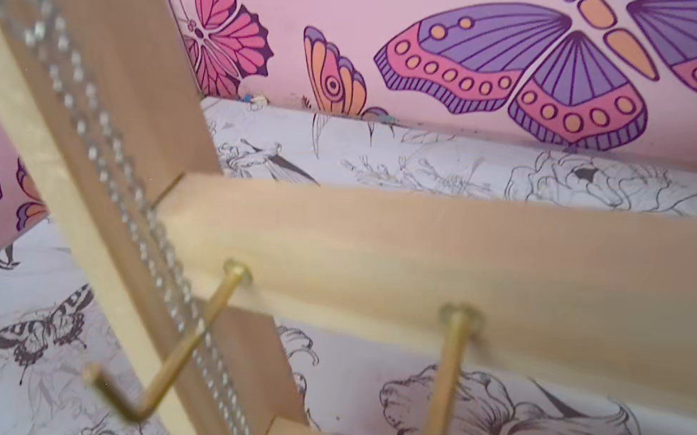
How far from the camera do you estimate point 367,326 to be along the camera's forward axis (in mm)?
84

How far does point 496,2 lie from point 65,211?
0.376 meters

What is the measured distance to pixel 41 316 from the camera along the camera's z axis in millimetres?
335

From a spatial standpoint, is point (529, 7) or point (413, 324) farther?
point (529, 7)

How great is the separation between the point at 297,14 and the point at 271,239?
447mm

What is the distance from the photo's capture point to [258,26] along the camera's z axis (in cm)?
51.4

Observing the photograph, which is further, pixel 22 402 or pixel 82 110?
pixel 22 402

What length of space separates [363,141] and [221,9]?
9.43 inches

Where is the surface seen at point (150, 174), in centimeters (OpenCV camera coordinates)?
(-3.9, -0.8, 8.8)

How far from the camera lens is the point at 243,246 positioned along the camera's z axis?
8.5cm

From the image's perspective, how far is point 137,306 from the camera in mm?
88

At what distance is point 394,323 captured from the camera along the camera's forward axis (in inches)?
3.21

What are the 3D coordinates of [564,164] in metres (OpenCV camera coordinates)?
(0.149, -0.035, 0.370)

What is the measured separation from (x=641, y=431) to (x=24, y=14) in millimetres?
266

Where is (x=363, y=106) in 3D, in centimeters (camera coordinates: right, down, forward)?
(1.1, -10.8, 50.2)

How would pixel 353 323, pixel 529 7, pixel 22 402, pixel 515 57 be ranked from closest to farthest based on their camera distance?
pixel 353 323 < pixel 22 402 < pixel 529 7 < pixel 515 57

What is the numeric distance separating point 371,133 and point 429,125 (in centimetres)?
6.2

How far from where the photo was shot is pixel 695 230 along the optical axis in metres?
0.068

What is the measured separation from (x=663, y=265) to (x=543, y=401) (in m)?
0.202

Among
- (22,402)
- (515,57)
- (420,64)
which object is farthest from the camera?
(420,64)

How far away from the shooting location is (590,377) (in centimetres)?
7.3

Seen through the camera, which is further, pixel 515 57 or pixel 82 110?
pixel 515 57

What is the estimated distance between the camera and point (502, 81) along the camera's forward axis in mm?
414
